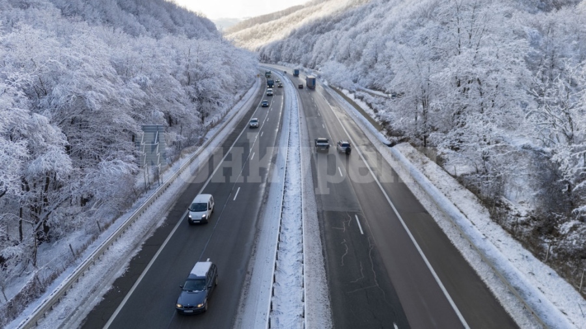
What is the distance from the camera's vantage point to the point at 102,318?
13273 millimetres

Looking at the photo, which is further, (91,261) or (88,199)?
(88,199)

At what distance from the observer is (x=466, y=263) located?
16531mm

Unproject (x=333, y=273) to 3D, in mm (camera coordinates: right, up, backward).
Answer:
(1975, -5292, -16156)

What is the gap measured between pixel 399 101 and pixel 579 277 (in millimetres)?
24157

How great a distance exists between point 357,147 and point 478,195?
16737 mm

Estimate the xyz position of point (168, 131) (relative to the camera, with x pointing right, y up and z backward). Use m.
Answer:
(-16.15, 4.37, -43.34)

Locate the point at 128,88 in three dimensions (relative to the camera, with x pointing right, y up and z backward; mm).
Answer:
(-14521, 6700, -29406)

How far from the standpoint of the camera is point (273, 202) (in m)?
24.4

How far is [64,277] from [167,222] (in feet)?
21.9

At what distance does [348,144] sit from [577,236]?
22.1 meters

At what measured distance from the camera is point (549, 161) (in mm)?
18594

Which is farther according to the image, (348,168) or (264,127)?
(264,127)

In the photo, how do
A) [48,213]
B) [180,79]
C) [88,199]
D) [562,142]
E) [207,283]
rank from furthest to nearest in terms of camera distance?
[180,79]
[88,199]
[48,213]
[562,142]
[207,283]

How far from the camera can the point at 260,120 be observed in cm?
5362

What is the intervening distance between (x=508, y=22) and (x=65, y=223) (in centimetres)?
3861

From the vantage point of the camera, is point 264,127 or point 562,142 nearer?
point 562,142

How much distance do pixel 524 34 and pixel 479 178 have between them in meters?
39.9

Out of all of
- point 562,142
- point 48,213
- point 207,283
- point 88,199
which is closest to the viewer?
point 207,283

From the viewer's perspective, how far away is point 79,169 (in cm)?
2344

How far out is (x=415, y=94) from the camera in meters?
33.6

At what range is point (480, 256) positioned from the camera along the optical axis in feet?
54.9

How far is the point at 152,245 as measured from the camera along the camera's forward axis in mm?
18750
